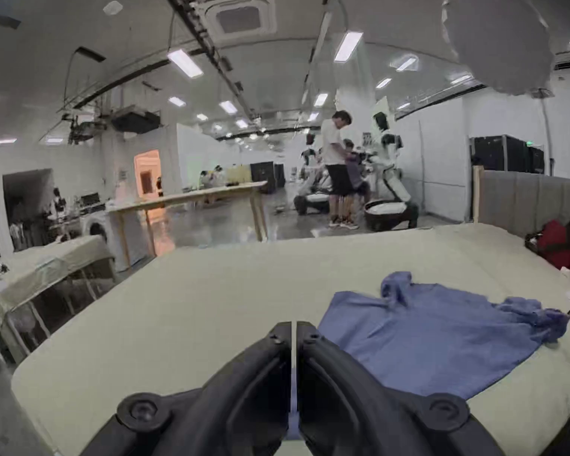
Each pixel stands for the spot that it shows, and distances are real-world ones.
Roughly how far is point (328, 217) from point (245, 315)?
3.144 m

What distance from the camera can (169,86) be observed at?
6089 millimetres

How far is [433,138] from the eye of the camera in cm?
253.5

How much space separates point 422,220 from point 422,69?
7.186m

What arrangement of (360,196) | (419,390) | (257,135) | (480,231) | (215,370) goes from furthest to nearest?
(257,135)
(360,196)
(480,231)
(215,370)
(419,390)

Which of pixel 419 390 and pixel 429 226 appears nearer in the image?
pixel 419 390

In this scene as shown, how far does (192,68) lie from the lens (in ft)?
11.120

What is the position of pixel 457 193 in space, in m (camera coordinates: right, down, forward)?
(2.373, -0.482, 2.273)

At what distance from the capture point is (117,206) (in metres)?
1.841

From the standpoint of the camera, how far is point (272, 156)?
817.8cm

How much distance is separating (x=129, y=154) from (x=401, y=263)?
8.698 metres

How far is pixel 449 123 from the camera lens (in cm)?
213.3

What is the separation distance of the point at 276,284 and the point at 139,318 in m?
0.458

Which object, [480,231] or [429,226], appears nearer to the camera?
[480,231]

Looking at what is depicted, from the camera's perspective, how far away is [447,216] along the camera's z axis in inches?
100.01

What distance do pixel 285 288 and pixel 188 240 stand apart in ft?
10.232

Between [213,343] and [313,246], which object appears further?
[313,246]

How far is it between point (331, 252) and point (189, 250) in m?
0.778

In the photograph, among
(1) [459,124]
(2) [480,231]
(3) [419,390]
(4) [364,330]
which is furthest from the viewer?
(1) [459,124]

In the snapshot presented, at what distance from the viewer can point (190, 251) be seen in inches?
43.76

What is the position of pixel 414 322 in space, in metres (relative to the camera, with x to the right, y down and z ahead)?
(0.288, 0.212, 0.388)

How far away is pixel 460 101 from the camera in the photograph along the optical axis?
180.5 cm

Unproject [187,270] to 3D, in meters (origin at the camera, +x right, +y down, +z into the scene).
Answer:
(-0.426, 0.184, 0.860)
